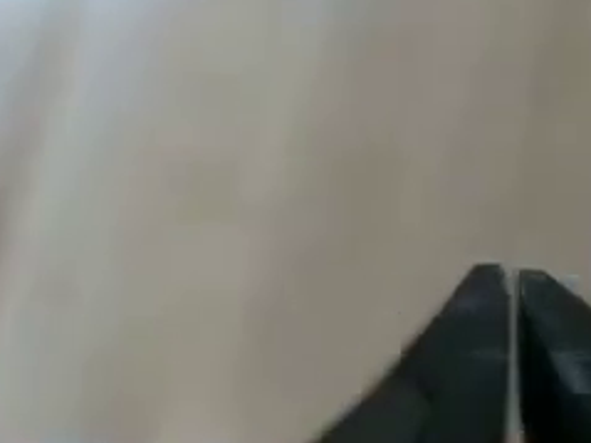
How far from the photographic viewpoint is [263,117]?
0.767ft

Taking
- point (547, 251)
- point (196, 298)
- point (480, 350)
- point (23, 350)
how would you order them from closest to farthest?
1. point (480, 350)
2. point (547, 251)
3. point (196, 298)
4. point (23, 350)

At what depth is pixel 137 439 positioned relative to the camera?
24.6cm

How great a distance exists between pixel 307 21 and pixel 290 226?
0.06 m

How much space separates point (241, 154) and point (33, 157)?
0.07 meters

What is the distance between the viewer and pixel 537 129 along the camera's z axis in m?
0.20

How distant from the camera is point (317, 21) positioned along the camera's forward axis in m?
0.23

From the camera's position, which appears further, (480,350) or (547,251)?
(547,251)

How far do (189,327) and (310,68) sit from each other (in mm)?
82

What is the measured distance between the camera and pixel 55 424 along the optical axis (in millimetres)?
260

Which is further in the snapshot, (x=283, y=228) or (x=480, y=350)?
(x=283, y=228)

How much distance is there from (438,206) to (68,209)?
4.73 inches

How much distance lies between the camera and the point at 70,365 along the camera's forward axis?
259 mm

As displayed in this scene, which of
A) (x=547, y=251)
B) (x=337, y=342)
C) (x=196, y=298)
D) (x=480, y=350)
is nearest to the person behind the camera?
(x=480, y=350)

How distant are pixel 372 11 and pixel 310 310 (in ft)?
0.28

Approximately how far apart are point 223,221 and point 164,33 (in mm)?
62

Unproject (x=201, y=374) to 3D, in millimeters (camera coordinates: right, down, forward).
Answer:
(-25, 43, 237)

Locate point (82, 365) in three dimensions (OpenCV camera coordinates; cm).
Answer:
(-6.1, 4.2, 25.7)

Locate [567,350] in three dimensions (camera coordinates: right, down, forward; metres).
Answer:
(0.027, 0.013, 0.077)

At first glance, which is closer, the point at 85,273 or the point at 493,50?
the point at 493,50

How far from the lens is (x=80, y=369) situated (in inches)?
10.12

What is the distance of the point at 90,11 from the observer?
0.873 feet

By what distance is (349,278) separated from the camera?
218 millimetres
